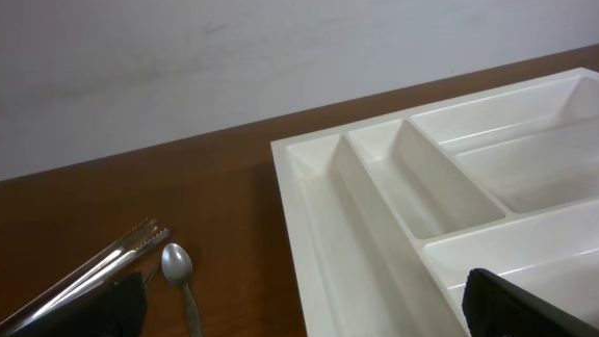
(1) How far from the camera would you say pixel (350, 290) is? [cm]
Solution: 28.8 cm.
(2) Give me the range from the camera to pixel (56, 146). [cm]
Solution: 59.9 cm.
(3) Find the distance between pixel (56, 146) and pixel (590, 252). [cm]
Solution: 75.3 cm.
